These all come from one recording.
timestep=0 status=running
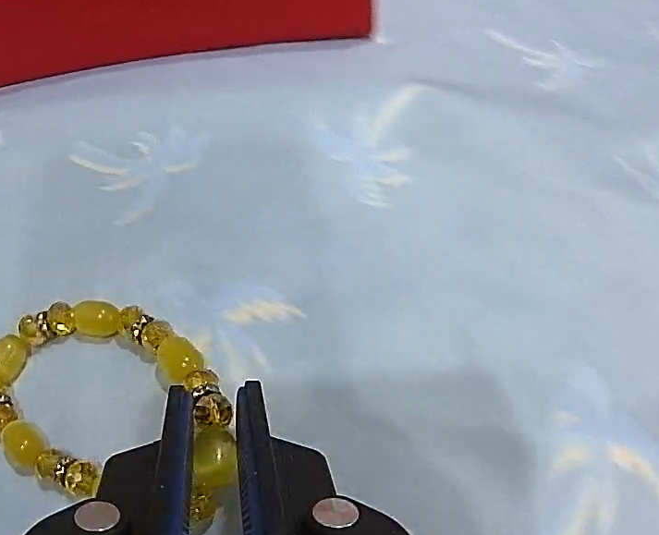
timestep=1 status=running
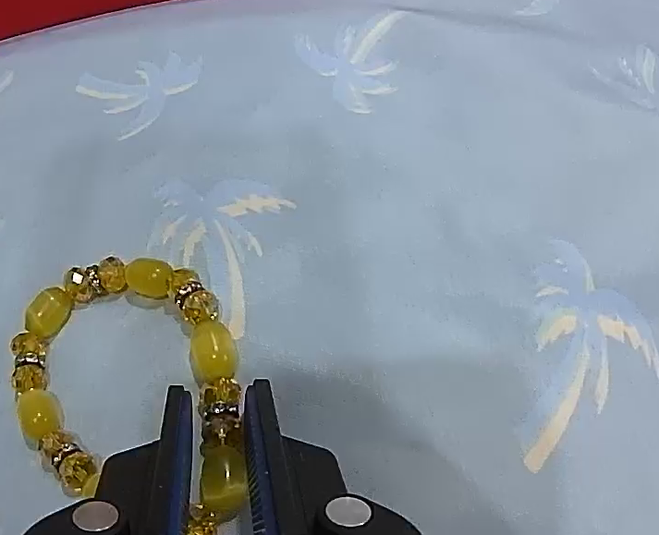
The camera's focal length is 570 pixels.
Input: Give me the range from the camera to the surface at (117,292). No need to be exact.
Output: It's roughly 15 cm from the lens.
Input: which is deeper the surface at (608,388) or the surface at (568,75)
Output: Farther: the surface at (568,75)
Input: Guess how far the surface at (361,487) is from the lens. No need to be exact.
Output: The camera is 11 cm from the surface at (361,487).
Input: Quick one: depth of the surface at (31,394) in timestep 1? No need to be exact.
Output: The camera is 13 cm from the surface at (31,394) in timestep 1.
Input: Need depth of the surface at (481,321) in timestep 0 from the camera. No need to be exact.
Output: Roughly 15 cm from the viewpoint.
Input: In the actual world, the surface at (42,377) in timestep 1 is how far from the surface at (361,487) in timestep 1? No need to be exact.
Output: Straight line: 8 cm.
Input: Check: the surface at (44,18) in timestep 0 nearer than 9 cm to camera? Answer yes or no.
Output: no
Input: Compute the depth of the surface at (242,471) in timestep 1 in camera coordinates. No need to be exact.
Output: That's 11 cm.
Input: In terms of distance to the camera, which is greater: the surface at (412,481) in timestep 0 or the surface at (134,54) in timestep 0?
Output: The surface at (134,54) in timestep 0 is further away.
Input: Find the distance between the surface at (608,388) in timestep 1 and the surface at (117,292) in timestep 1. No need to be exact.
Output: approx 13 cm
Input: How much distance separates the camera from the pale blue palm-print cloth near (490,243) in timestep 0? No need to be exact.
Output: The depth is 16 cm.
